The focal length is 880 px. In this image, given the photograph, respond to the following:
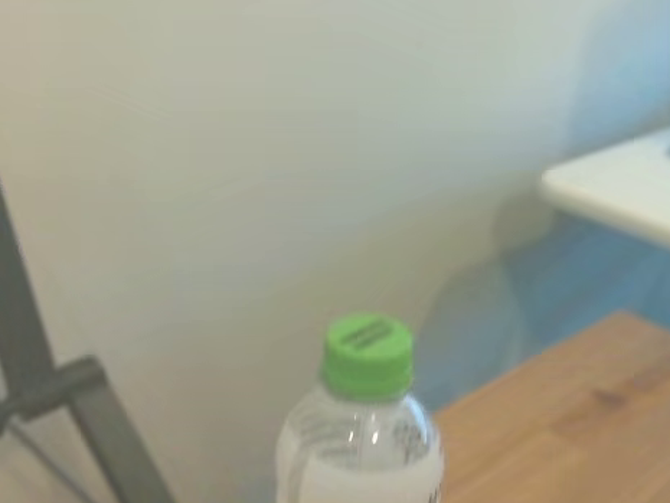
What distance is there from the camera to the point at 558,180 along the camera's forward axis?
90.8cm

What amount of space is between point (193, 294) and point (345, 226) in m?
0.178

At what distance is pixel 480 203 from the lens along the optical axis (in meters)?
1.026

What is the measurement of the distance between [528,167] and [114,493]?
696 mm

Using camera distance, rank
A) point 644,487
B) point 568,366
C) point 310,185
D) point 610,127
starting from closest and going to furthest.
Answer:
1. point 644,487
2. point 568,366
3. point 310,185
4. point 610,127

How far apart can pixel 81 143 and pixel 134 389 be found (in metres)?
0.242

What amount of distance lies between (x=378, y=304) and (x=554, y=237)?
0.329 m

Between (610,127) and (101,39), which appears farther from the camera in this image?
(610,127)

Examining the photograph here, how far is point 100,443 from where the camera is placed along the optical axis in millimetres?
524

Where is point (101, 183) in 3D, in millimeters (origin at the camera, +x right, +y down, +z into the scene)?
(-175, -51, 672)

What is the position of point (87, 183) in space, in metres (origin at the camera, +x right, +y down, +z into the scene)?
(-0.184, -0.051, 0.665)

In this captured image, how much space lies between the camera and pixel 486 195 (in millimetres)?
1029

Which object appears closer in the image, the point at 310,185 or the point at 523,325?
the point at 310,185

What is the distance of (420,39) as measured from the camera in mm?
848

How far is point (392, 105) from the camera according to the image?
0.859 metres

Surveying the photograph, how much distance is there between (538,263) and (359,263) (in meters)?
0.355

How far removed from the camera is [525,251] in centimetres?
114.0

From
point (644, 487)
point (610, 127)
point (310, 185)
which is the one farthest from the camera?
point (610, 127)

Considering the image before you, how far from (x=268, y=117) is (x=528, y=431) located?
35.0cm

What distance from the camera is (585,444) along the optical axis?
0.555 m

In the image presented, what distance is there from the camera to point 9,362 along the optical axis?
0.506m

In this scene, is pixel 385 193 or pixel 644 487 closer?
pixel 644 487

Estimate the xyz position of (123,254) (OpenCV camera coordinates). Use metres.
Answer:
(-0.169, 0.002, 0.712)
